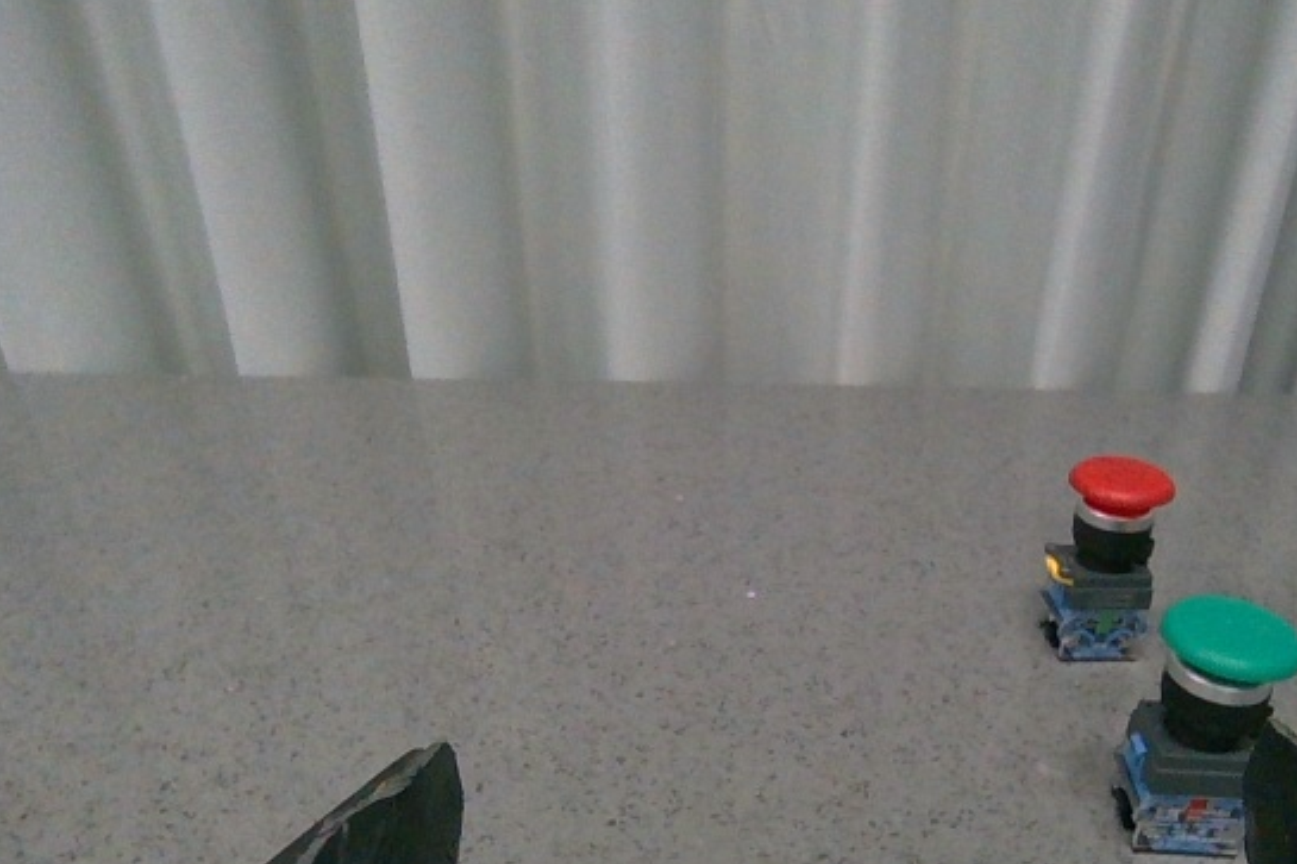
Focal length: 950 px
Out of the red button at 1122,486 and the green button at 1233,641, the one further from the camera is the red button.
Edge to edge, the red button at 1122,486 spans 4 centimeters.
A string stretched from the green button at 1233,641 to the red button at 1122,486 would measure 10 centimeters.
